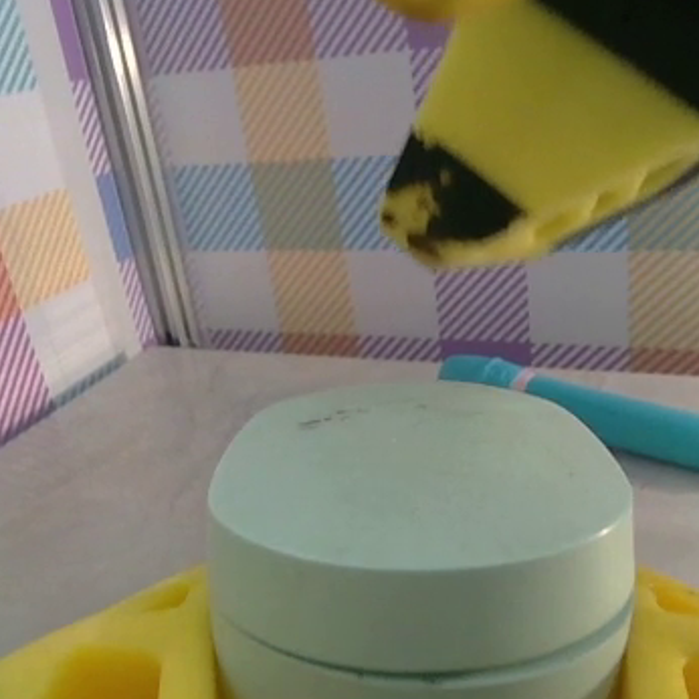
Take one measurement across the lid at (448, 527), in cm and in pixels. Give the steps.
True size: about 3.4 cm
Edges: (211, 527), (631, 527)
Apparent size = 631 - 211 = 420 px
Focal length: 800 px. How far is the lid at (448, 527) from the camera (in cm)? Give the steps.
Depth = focal length * true size / apparent size = 800 * 3.4 / 420 = 6.5 cm
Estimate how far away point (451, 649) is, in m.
0.06
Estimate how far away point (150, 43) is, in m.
0.75
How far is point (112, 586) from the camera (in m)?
0.45
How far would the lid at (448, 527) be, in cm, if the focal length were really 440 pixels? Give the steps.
Depth = focal length * true size / apparent size = 440 * 3.4 / 420 = 3.6 cm
